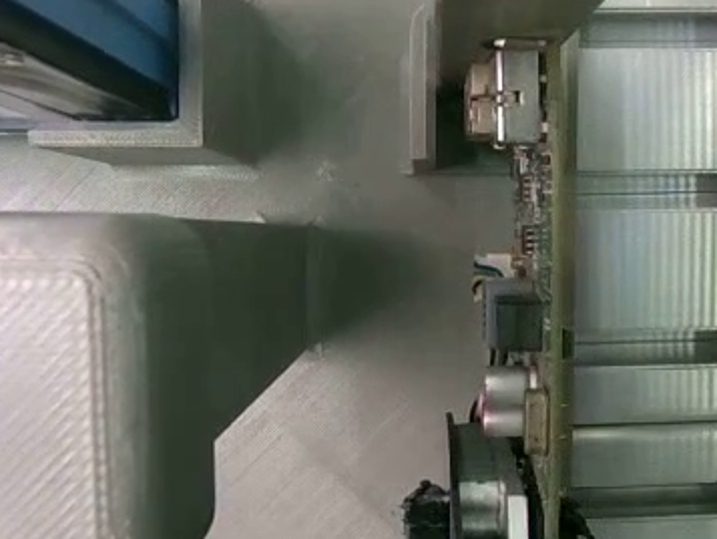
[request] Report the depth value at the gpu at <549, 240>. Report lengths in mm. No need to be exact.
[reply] Along the camera's viewing axis, the gpu at <549, 240> is 116mm out.
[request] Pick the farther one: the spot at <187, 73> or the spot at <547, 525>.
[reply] Of the spot at <187, 73> and the spot at <547, 525>, the more distant from the viewpoint is the spot at <187, 73>.
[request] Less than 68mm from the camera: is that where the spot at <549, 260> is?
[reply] no
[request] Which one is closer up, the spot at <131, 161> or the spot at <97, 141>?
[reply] Weighing the spot at <131, 161> against the spot at <97, 141> for camera distance, the nearer is the spot at <97, 141>.
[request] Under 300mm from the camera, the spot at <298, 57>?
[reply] yes
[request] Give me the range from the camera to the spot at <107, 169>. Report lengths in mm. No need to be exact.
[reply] The depth of the spot at <107, 169> is 197mm.
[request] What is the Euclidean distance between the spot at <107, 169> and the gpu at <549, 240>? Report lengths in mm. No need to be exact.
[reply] The segment joining the spot at <107, 169> and the gpu at <549, 240> has a length of 121mm.
